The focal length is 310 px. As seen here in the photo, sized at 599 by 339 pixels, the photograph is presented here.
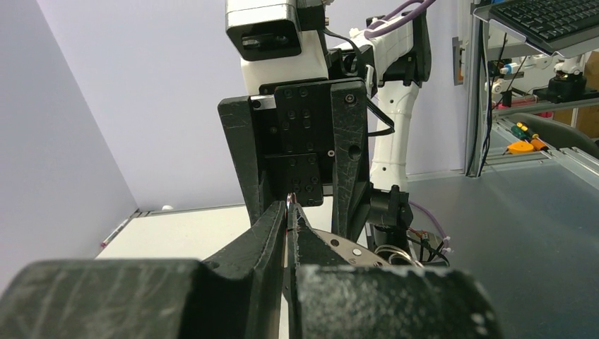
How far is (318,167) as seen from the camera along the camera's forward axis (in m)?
0.228

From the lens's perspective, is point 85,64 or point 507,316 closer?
point 507,316

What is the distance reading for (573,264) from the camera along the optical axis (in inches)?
20.05

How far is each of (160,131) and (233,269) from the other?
0.930 m

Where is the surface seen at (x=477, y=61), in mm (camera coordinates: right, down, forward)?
(409, -253, 687)

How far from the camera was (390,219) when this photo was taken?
0.521 m

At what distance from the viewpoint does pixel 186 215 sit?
2.977 feet

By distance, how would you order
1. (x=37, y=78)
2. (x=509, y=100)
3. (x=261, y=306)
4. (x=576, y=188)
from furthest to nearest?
(x=509, y=100), (x=37, y=78), (x=576, y=188), (x=261, y=306)

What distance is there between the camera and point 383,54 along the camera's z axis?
0.401 metres

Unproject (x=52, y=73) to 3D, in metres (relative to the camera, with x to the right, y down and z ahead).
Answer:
(-0.637, -0.259, 0.785)

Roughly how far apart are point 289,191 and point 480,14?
58.5cm

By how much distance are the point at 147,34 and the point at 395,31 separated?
25.56 inches

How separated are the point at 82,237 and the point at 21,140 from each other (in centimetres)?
28.9

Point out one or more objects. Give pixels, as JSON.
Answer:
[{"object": "ring", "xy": [337, 247]}]

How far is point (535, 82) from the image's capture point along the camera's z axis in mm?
1205

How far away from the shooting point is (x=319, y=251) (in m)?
0.086

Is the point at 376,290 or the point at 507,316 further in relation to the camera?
the point at 507,316

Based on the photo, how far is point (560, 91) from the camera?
114.4 centimetres
